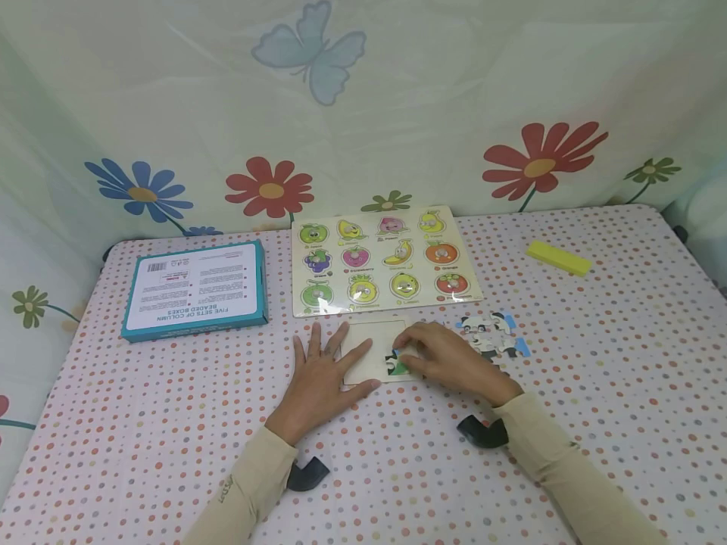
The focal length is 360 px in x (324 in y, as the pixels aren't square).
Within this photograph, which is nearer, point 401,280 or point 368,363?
point 368,363

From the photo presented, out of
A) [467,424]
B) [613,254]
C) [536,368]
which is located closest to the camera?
[467,424]

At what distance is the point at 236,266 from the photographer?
0.590m

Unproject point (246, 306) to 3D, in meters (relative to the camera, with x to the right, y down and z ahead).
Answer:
(-0.183, 0.060, 0.548)

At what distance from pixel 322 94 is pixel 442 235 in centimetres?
32.9

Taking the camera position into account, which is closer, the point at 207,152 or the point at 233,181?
the point at 207,152

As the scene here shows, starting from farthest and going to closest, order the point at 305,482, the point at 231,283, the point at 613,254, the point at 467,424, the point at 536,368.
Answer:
the point at 613,254, the point at 231,283, the point at 536,368, the point at 467,424, the point at 305,482

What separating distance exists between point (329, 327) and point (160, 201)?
1.207ft

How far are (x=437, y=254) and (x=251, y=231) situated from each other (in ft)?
1.152

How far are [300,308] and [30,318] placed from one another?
408 millimetres

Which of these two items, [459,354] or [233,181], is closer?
[459,354]

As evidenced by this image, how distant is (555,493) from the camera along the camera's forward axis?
398 millimetres

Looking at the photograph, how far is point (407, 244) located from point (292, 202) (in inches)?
8.63

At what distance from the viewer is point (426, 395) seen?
0.495m

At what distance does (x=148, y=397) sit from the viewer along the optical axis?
49.8cm

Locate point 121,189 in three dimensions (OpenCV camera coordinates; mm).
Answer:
(-389, -149, 543)

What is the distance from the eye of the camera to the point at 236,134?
0.485 metres

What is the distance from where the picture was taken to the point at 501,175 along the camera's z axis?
0.609 meters

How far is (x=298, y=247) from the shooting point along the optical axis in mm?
648

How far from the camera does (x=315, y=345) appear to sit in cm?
52.2

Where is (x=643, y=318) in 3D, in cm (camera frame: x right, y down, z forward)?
(39.8, 7.3, 56.2)

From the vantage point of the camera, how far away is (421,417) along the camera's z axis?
47.9 centimetres

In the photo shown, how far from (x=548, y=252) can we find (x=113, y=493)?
29.34 inches
